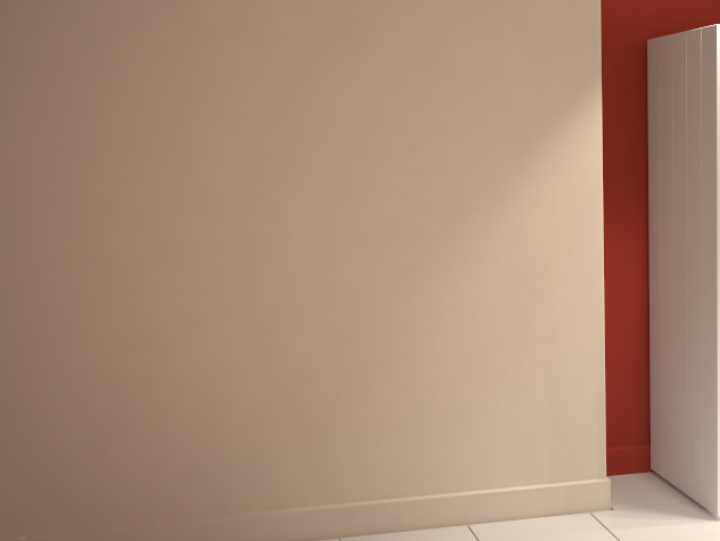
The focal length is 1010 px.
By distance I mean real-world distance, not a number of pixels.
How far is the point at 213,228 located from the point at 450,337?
3.94ft

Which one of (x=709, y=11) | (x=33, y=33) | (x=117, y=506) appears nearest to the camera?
(x=33, y=33)

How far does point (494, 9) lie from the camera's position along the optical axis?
14.9 ft

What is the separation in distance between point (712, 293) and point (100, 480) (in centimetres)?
288

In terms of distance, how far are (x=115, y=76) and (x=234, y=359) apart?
4.39ft

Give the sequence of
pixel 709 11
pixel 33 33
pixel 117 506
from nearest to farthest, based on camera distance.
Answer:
pixel 33 33
pixel 117 506
pixel 709 11

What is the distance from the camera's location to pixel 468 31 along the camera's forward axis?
4.52 meters

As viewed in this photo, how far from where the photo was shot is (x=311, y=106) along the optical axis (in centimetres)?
445

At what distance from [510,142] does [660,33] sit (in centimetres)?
117

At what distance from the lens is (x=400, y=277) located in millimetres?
4617

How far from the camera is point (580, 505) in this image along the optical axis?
4.87 metres

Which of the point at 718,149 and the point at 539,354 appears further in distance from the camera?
the point at 539,354

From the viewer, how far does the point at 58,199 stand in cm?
433

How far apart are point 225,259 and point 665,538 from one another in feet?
7.62

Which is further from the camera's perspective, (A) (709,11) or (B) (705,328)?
(A) (709,11)

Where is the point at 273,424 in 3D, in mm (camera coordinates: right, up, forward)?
(-390, -693, 4608)

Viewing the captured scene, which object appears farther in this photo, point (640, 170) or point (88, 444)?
point (640, 170)

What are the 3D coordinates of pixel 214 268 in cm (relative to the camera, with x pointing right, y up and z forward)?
(-64, 1, 448)

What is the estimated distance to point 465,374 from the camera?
472 cm

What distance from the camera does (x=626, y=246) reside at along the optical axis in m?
5.23

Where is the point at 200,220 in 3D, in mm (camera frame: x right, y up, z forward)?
(-699, 221, 4440)

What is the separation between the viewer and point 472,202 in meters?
4.62

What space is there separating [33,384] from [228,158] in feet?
4.22
